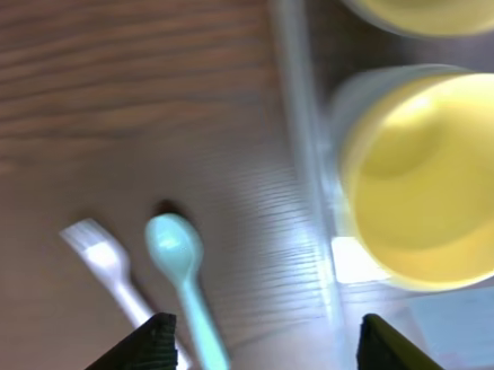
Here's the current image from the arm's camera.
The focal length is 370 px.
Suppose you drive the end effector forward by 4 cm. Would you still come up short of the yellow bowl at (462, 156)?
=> Yes.
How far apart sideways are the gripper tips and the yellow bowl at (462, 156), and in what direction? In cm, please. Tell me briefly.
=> Looks like 9.5 cm to the right.
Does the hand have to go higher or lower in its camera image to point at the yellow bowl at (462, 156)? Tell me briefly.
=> In the picture, up.
